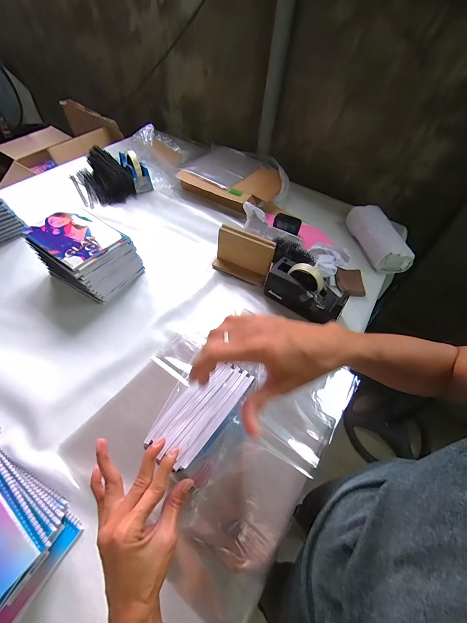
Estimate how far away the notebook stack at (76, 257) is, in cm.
70.2
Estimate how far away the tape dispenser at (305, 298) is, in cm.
68.1
